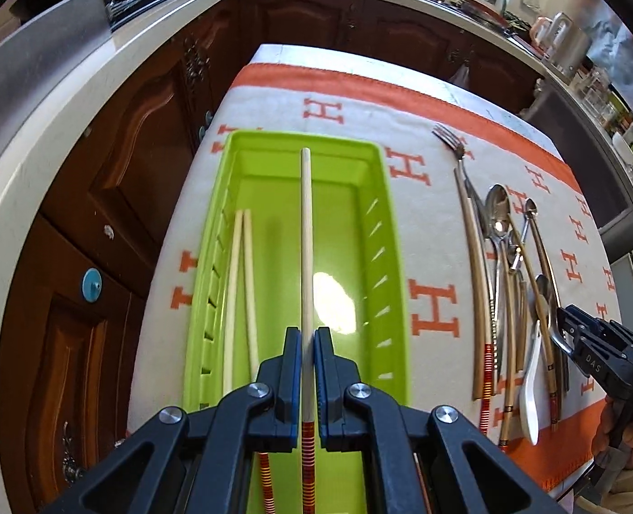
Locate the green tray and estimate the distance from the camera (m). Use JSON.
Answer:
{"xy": [389, 249], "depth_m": 0.177}

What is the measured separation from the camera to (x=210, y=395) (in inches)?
5.65

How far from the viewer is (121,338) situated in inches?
11.65

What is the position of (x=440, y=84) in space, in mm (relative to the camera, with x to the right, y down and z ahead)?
(233, -320, 406)

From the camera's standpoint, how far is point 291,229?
21.3cm

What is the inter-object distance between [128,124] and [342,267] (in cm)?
32.3

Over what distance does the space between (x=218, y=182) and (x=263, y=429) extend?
150 mm

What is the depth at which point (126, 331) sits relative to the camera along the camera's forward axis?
0.31 m

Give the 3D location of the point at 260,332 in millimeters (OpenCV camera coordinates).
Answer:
(-37, 50, 176)

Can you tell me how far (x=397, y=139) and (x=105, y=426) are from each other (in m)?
0.50

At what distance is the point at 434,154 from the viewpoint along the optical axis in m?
0.29

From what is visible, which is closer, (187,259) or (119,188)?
(187,259)

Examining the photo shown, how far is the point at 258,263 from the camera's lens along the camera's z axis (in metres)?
0.20

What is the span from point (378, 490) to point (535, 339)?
260 millimetres

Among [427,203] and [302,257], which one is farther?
[427,203]

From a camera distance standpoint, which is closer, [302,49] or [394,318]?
[394,318]

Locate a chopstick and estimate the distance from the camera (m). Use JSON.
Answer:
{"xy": [306, 241], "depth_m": 0.145}

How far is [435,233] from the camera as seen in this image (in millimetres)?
239

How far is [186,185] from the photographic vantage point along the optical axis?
0.723 ft
